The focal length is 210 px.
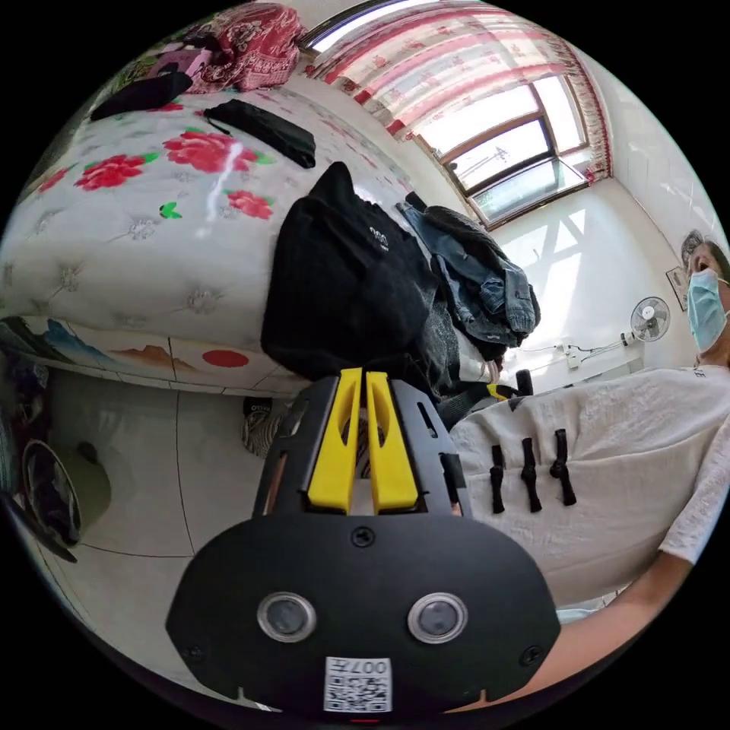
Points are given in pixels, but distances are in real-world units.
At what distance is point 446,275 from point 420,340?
1.669ft

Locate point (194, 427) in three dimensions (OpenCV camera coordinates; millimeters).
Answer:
(-704, 231, 666)

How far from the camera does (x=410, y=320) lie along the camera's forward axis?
387 mm

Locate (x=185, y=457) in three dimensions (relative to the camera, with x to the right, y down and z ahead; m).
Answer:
(-0.718, 0.341, 0.605)

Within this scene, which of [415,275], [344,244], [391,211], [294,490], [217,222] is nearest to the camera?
[294,490]

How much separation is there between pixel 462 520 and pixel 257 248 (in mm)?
305

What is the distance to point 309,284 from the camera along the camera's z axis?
25.6cm

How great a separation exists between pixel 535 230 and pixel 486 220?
0.649m

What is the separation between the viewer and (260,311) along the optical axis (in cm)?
23.0

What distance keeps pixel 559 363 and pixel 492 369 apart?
4.491 feet

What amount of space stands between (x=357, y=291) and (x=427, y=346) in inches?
7.90

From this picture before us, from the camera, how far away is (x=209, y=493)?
62.0cm

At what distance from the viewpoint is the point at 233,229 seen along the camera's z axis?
7.65 inches

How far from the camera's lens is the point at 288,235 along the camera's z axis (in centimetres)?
24.2

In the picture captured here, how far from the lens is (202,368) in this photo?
0.359 meters

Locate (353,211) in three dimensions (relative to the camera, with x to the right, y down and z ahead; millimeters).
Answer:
(-34, -350, 392)

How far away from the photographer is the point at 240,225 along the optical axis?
0.669ft

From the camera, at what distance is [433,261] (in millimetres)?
818

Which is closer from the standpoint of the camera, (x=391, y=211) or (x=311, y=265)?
(x=311, y=265)

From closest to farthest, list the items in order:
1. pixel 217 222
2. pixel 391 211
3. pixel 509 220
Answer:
pixel 217 222, pixel 391 211, pixel 509 220

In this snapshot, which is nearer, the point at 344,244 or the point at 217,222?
the point at 217,222

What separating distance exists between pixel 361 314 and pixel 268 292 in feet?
0.461

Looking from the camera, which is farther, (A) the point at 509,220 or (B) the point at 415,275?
(A) the point at 509,220
